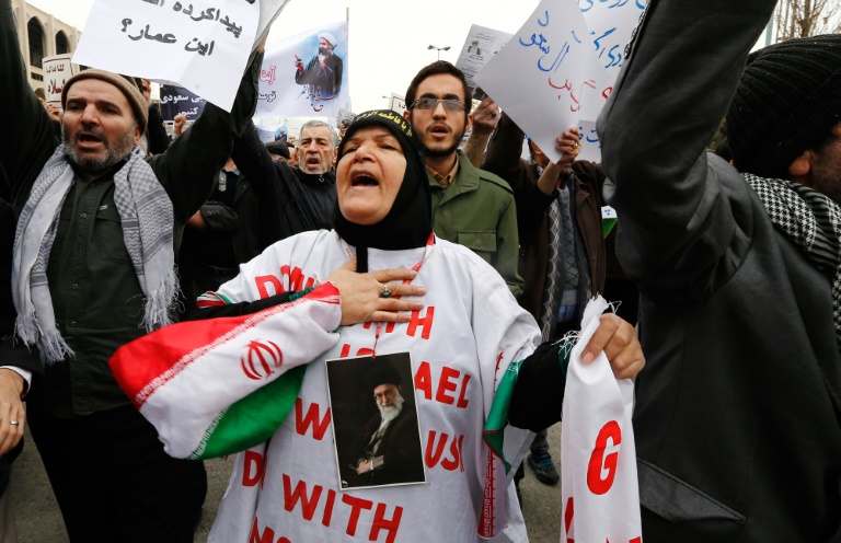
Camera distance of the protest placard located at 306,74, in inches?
118.1 inches.
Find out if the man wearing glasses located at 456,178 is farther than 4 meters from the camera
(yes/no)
No.
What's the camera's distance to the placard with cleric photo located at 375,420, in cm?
107.3 centimeters.
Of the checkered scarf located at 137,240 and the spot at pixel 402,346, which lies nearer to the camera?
The spot at pixel 402,346.
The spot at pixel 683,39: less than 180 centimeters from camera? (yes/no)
Yes.
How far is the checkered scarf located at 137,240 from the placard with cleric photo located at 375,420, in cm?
73.6 centimeters.
